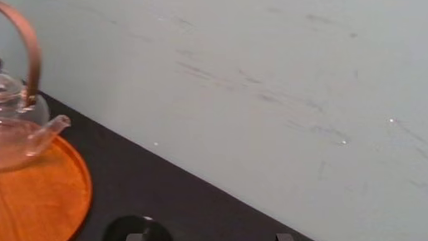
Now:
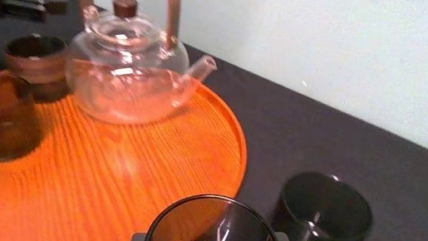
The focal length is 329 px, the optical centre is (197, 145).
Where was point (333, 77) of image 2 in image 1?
[178, 141]
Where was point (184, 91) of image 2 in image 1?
[40, 143]
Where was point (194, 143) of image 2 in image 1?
[45, 190]
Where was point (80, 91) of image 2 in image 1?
out of view
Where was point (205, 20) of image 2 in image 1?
[75, 80]
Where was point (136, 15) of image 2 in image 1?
out of view
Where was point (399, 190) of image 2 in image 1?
[213, 233]
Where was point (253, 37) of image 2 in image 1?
[116, 101]
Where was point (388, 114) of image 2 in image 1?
[216, 173]
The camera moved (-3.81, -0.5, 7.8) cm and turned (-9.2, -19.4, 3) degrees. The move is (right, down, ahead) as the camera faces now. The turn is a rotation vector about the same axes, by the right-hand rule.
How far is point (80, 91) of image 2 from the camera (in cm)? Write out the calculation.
Same point in image 1: out of view, so can't triangulate
Depth by eye ≈ 35.6 cm
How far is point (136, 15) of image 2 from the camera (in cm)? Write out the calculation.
Same point in image 1: out of view, so can't triangulate
Depth by eye ≈ 34.9 cm
